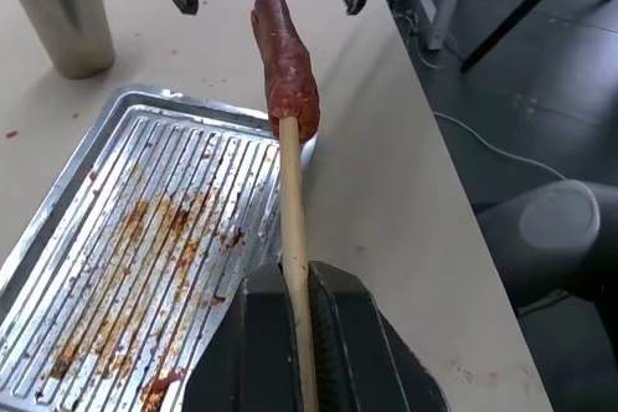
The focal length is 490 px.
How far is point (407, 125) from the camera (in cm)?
29.3
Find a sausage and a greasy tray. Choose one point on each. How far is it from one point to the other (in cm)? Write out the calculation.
Sausage: at (291, 87), depth ≈ 13.3 cm
Greasy tray: at (67, 366), depth ≈ 22.0 cm
Difference in the image plane ≈ 13.6 cm
Depth difference = 22.0 − 13.3 = 8.7 cm
Total distance = √(difference in the image plane² + depth difference²) = √(13.6² + 8.7²) = 16.1 cm
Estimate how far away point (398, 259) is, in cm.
24.0
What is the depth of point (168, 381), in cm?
21.3
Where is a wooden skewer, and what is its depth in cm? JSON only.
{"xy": [293, 242], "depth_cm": 10.1}
